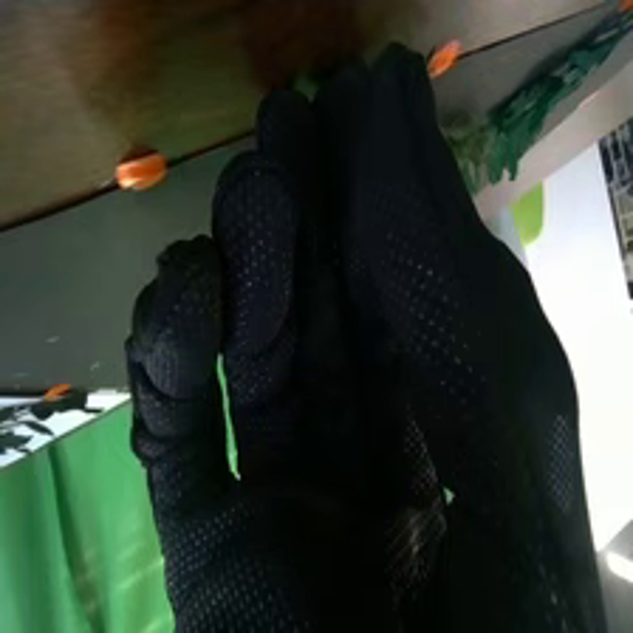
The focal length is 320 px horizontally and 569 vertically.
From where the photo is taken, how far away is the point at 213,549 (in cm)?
8.0

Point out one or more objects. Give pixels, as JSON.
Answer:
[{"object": "light sprig", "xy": [470, 148]}]

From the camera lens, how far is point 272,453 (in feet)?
0.292
